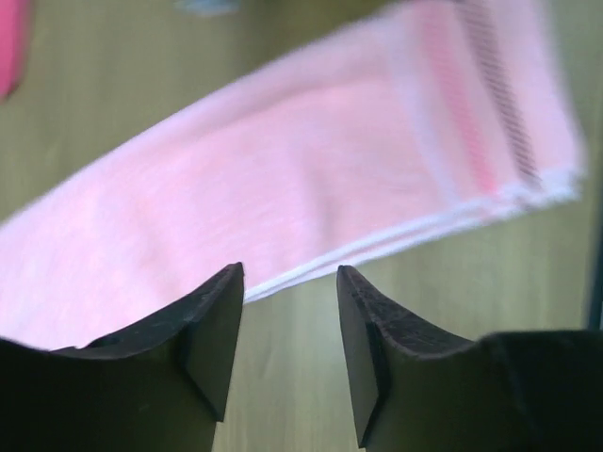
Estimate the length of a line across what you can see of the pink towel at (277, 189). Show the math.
True size ≈ 17.1 cm
Opposite edges: (242, 78), (307, 280)
Size in pixels = √((307 - 242)² + (280 - 78)²) = 212 px
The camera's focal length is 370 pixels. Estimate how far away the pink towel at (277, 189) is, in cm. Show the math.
Depth = focal length · true size / size in pixels = 370 · 17.1 / 212 = 29.8 cm
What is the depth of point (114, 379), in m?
0.05
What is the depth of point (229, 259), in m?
0.31
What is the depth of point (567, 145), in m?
0.26
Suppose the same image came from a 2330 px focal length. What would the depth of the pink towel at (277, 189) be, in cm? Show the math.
Depth = focal length · true size / size in pixels = 2330 · 17.1 / 212 = 187.9 cm
